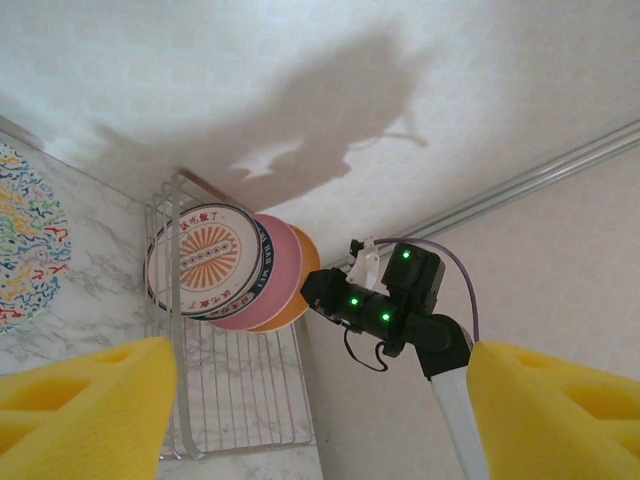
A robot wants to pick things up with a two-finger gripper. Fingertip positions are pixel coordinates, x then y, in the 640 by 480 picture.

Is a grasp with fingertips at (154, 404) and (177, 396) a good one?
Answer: Yes

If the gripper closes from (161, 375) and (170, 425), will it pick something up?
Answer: No

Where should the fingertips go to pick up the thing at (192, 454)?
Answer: [[159, 389], [180, 470]]

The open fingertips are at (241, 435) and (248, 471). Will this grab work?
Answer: Yes

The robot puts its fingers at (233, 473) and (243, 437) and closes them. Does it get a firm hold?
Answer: Yes

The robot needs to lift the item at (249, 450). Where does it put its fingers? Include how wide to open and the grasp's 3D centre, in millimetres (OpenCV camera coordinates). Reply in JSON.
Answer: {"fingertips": [[244, 442], [246, 463]], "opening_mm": 30, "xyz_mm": [-113, 331, 598]}

